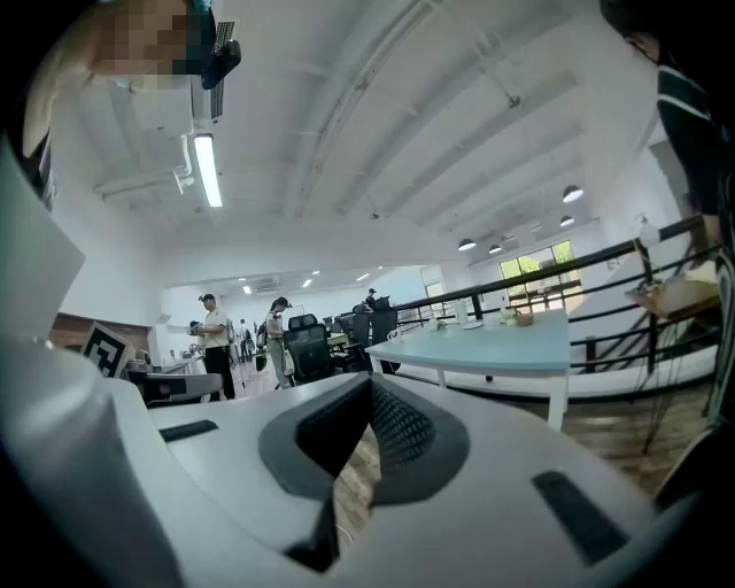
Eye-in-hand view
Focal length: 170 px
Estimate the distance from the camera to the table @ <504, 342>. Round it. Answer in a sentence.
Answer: I'd estimate 0.6 m.
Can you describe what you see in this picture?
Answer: I see a bright open office with a white beamed ceiling, several people, office chairs, a light-topped table beside a dark railing, and pale gripper parts in the foreground.
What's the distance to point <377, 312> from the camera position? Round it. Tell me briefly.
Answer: Looks like 2.1 m.
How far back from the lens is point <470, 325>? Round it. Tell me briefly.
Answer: Approximately 1.1 m.
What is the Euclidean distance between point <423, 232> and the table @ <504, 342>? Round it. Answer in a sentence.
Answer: It comes to 5.6 m.
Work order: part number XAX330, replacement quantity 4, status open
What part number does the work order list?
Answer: Part number XAX330
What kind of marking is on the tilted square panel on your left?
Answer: It has a blocky black-and-white pattern, like a fiducial marker.
